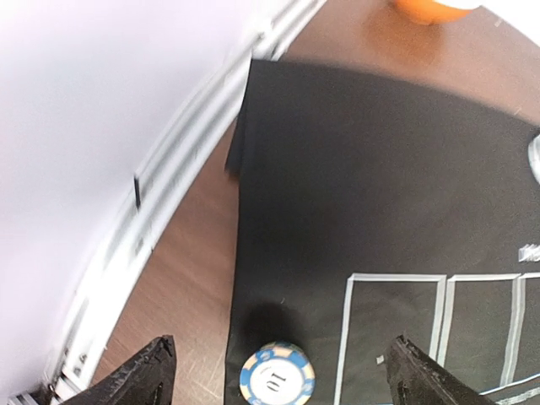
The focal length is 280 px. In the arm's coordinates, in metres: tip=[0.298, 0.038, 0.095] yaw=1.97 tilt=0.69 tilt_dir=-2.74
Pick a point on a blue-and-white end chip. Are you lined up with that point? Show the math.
Blue-and-white end chip: pixel (278, 375)
Where the gripper would land if lowered straight down: (282, 325)
Offset right in the picture ~ -0.001 m
Offset up in the picture ~ -0.023 m
Picture right, in the arm's axes = (cos(yaw), sin(yaw)) = (cos(1.97), sin(1.97)) = (-0.389, 0.921)
Picture up, in the arm's axes = (-sin(yaw), cos(yaw)) = (-0.921, -0.389)
Move = offset right * picture right + offset up * picture up = -0.001 * (-0.389, 0.921) + (-0.023) * (-0.921, -0.389) = (0.022, 0.008) m
Target = tip + move = (0.298, 0.038) + (0.022, 0.008) = (0.320, 0.046) m
Length of the move = sqrt(0.022**2 + 0.008**2) = 0.023 m
Lined up (within 0.02 m)? 0.023 >= 0.02, so no
